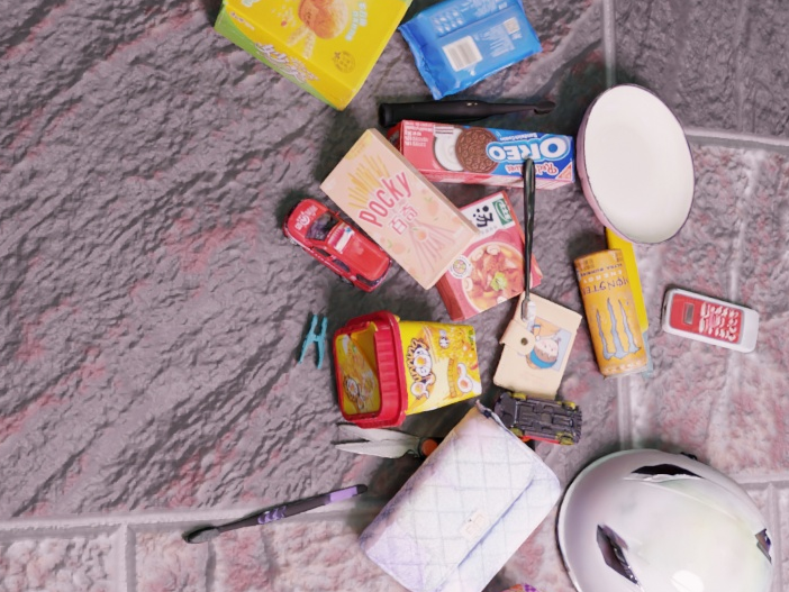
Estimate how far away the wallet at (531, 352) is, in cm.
117.3
